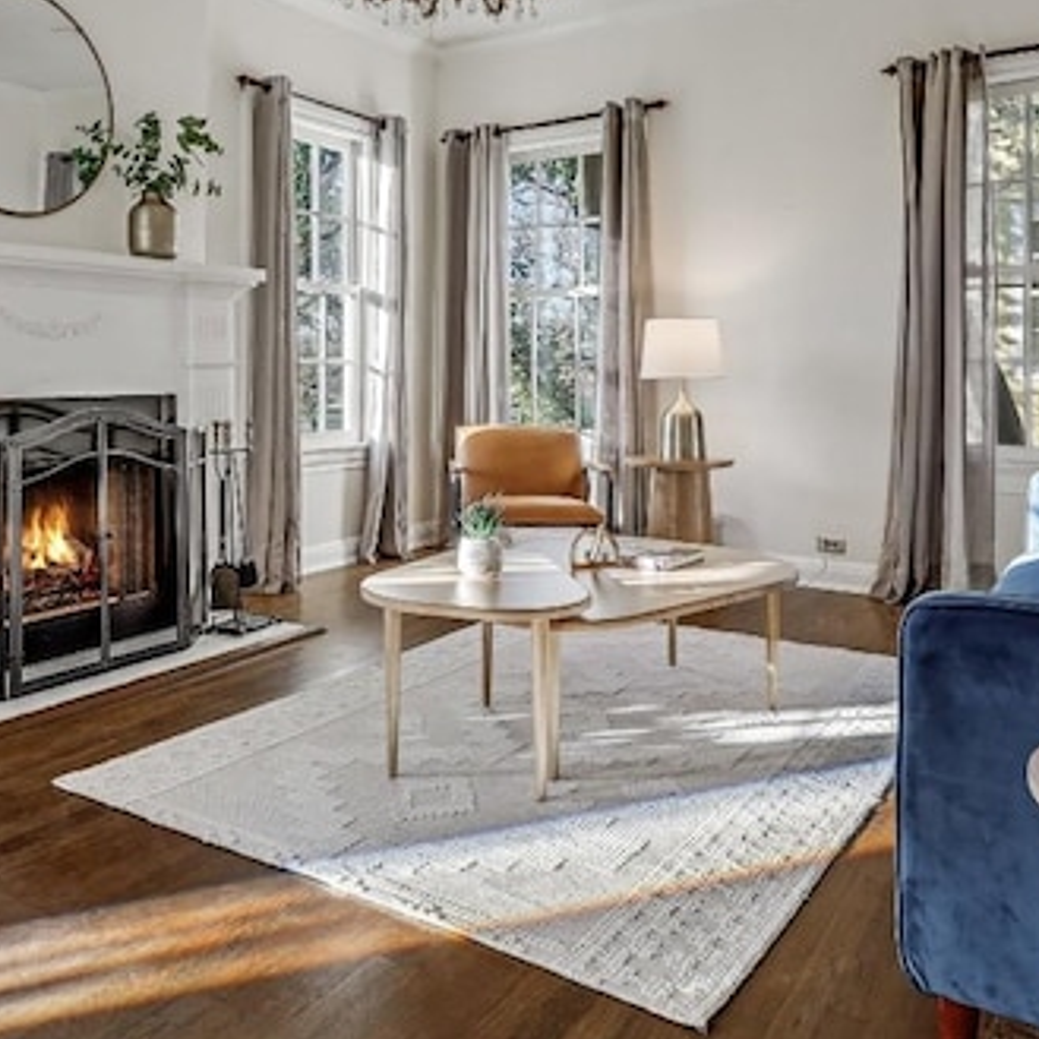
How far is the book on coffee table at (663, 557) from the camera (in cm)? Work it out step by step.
Opposite edges: (632, 562), (704, 556)
Real span ~ 22.8 cm
Span in the image = sqrt((704 - 632)**2 + (562 - 556)**2) = 72 px
Focal length ~ 1100 px
Depth = focal length * real span / span in the image = 1100 * 22.8 / 72 = 348.3 cm
